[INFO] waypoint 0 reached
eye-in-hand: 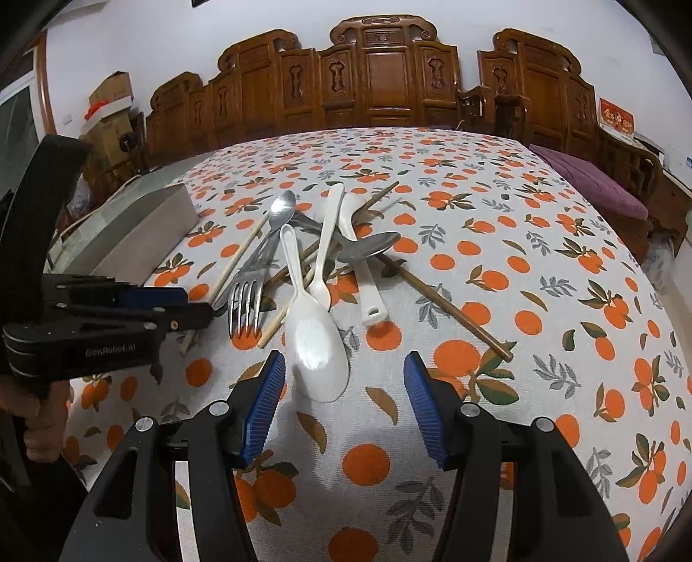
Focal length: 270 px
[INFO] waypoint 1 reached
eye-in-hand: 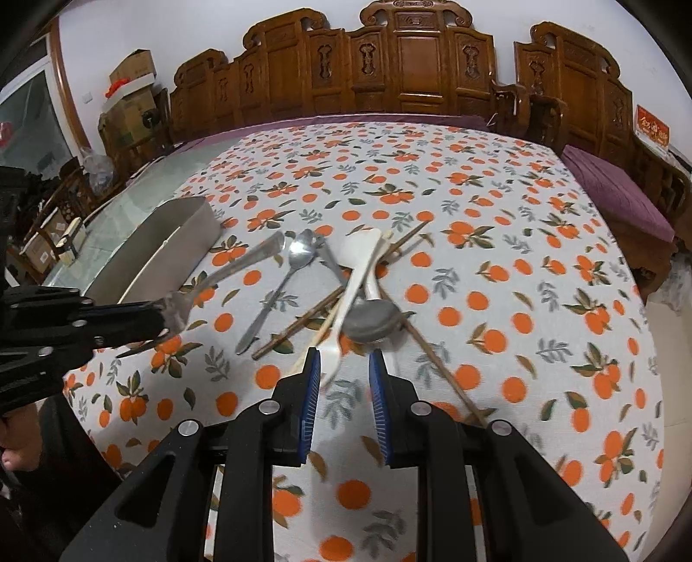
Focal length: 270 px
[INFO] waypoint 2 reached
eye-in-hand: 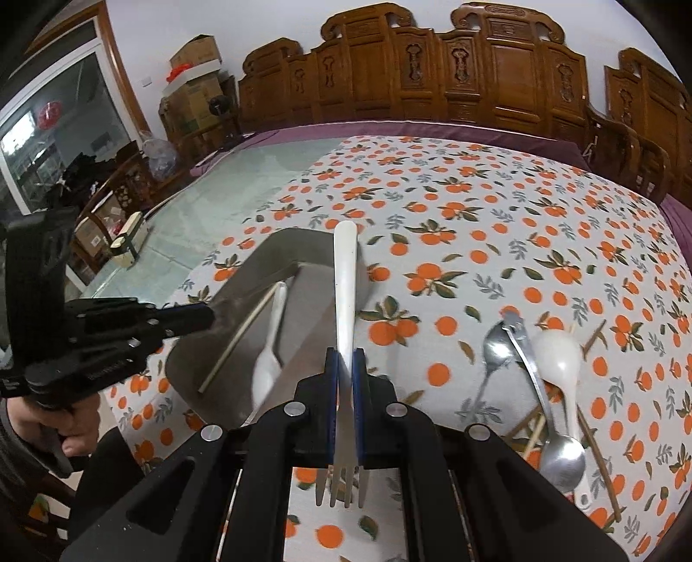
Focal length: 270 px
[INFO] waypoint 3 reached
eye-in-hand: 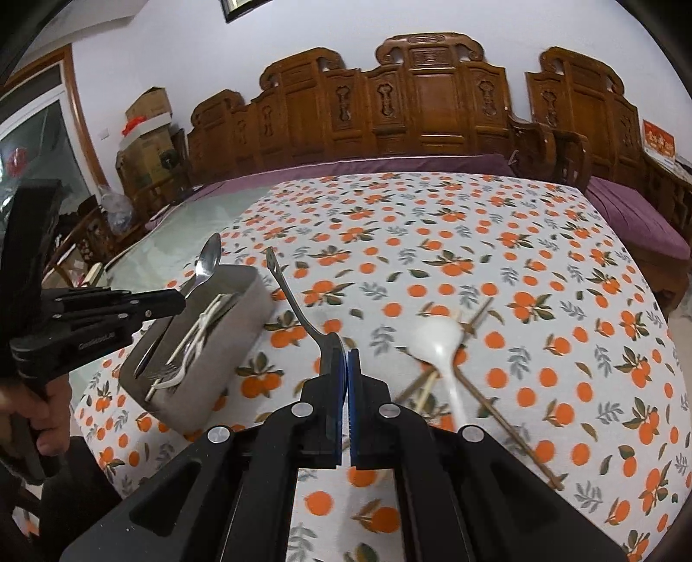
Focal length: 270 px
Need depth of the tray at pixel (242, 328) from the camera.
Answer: Around 28 cm.
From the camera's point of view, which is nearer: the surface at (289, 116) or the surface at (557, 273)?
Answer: Should be the surface at (557, 273).
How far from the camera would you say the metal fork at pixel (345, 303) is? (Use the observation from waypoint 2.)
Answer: 13 cm or so.
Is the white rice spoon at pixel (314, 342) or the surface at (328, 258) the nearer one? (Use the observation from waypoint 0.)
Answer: It's the white rice spoon at pixel (314, 342).
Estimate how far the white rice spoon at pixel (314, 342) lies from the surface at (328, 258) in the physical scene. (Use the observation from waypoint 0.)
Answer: roughly 9 cm
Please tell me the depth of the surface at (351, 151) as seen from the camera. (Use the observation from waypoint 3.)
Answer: The depth is 122 cm.
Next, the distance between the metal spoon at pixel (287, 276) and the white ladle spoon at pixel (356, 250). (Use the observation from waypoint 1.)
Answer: They're about 7 cm apart.
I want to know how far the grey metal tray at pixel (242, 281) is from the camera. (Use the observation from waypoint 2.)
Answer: 28 cm, roughly.
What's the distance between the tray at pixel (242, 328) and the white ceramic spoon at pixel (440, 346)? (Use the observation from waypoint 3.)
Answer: Close to 20 cm.
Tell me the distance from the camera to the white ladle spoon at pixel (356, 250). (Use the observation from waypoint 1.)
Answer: 24 cm.
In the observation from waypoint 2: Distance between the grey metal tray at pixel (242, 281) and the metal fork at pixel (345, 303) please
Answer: Around 18 cm, point to point.
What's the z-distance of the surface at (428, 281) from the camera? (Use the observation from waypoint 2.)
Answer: Looks like 27 cm.
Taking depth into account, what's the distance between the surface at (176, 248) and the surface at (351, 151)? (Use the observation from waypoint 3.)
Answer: 99 cm
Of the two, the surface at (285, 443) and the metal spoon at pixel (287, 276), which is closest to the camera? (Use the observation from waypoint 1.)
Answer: The surface at (285, 443) is closest.
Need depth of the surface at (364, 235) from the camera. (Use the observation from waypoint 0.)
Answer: 23 cm or so.
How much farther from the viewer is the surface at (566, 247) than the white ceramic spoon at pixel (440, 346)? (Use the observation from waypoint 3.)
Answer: Depth difference is 8 cm.
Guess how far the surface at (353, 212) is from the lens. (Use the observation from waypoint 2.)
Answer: Around 39 cm.
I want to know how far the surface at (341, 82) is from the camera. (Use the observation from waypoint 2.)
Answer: Looks like 110 cm.
